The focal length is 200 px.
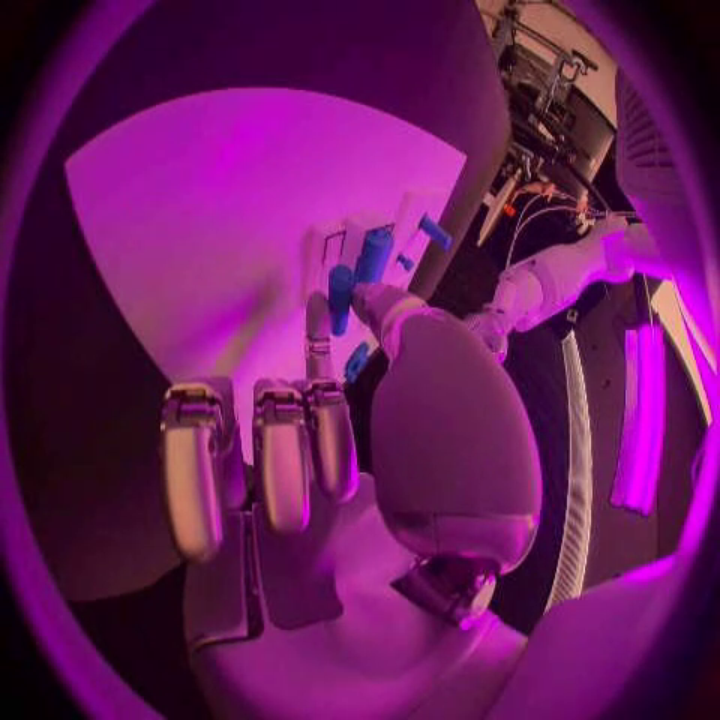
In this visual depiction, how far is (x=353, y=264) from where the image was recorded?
0.16 meters

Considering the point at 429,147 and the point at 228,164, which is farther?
the point at 429,147

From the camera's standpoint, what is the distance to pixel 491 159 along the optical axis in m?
0.33

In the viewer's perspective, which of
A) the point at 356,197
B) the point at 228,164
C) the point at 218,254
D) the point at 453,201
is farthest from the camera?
the point at 453,201

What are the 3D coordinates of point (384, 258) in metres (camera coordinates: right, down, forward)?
(0.025, -0.067, 0.157)

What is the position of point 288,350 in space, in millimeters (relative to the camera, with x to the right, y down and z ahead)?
(-62, -7, 185)

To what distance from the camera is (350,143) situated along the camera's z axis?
9.9cm

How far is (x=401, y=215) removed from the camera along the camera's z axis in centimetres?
19.4

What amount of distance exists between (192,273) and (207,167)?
1.61 inches

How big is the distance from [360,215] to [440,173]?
0.15 metres

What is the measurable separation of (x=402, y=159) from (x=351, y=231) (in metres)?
0.08

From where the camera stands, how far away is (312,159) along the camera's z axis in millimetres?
91

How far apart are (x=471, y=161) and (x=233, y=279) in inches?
15.77

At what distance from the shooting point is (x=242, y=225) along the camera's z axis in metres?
0.09

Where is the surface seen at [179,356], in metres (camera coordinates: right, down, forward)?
(-0.102, -0.002, 0.090)

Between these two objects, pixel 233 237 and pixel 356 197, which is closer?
pixel 233 237

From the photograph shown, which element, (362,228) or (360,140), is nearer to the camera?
(360,140)

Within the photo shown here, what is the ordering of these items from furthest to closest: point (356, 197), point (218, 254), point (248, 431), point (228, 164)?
point (248, 431), point (356, 197), point (218, 254), point (228, 164)

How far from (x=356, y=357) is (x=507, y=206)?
177.4 centimetres

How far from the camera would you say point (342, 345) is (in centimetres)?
30.1

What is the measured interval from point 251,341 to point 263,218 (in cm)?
7.3

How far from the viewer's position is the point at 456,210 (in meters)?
0.36

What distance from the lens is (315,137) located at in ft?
0.27
